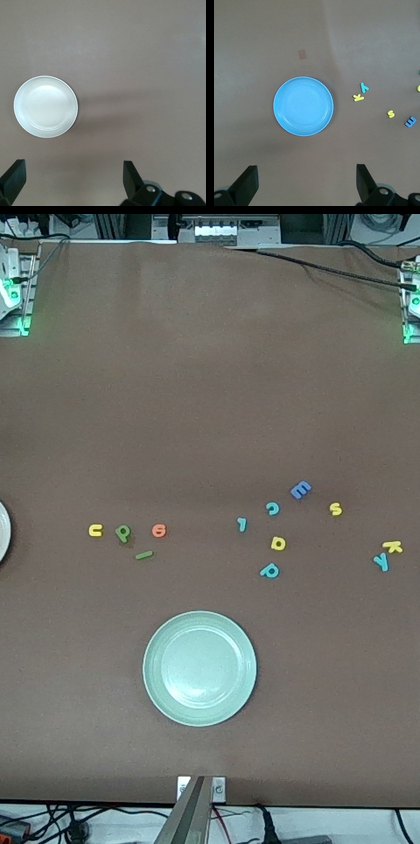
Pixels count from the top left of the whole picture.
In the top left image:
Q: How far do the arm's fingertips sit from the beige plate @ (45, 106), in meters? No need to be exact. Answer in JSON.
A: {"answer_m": 0.40}
